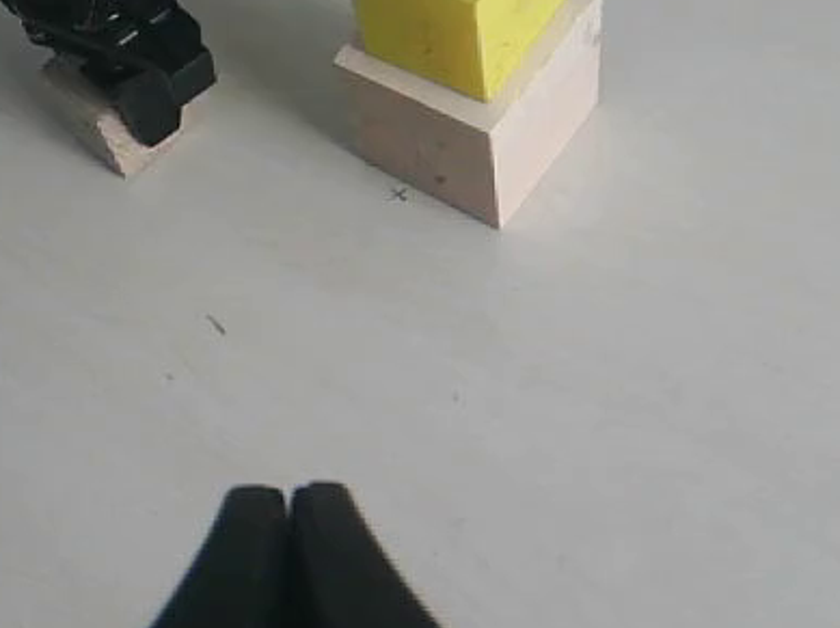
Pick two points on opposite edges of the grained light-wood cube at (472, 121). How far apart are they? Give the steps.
Real size ≈ 11.1 cm
Edge pixels: (361, 154), (597, 86)
Size in the image = √((597 - 361)² + (154 - 86)²) = 246 px
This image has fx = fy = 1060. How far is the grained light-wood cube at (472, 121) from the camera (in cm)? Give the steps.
Distance = focal length × real size / size in the image = 1060 × 11.1 / 246 = 47.8 cm
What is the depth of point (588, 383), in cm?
44.3
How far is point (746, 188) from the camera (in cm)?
46.6
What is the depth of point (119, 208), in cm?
54.0
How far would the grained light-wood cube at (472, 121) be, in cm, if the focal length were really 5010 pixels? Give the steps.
Distance = focal length × real size / size in the image = 5010 × 11.1 / 246 = 226.1 cm
